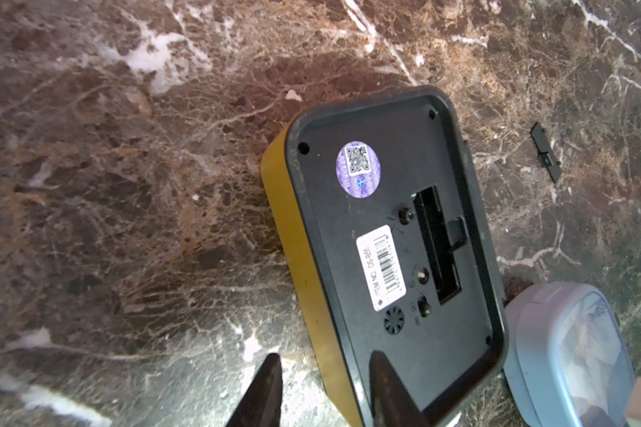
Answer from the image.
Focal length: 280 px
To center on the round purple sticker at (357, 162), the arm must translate right.
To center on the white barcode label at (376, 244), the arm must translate right.
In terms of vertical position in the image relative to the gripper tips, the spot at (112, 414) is further down.
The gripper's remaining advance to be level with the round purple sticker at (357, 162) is 5.6 cm.
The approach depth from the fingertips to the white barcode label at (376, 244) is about 4.3 cm.
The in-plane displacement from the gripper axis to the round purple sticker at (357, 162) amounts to 1.5 cm to the right and 4.9 cm up.
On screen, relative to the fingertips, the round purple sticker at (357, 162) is higher.
